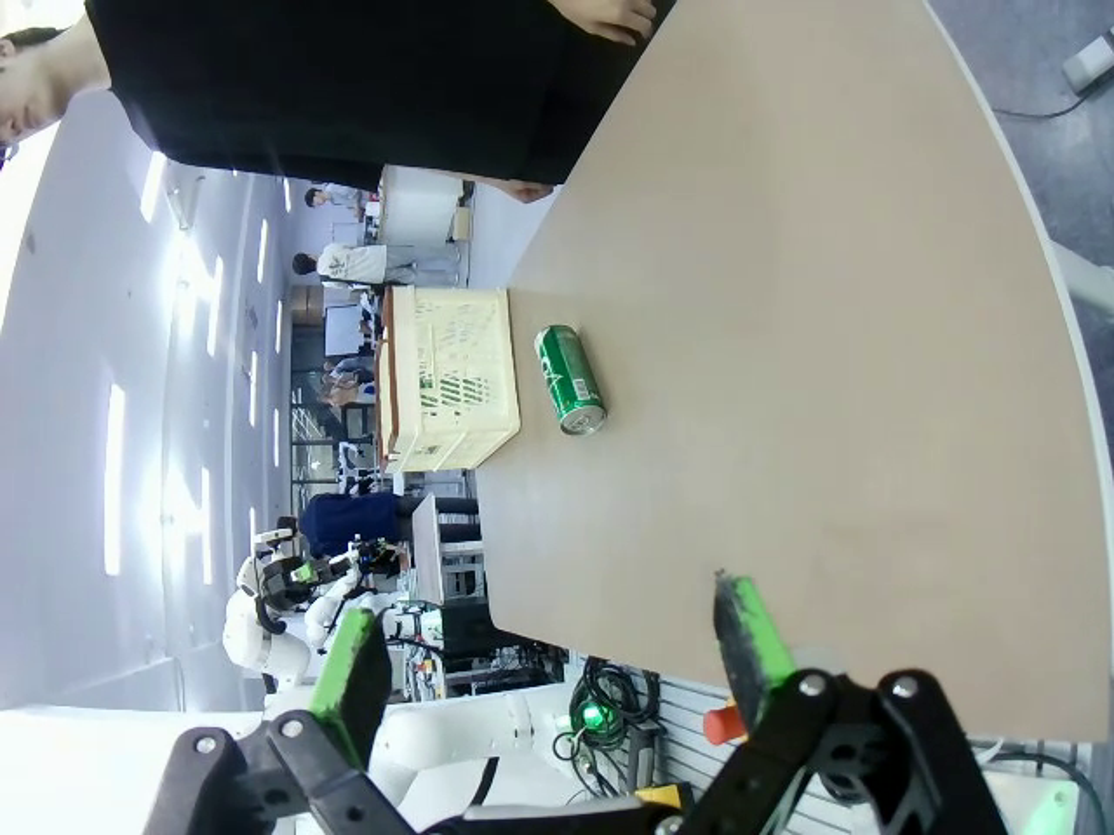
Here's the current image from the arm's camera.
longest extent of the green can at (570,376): 12.9 centimeters
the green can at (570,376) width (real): 5.1 centimeters
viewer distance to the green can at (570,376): 67.0 centimeters
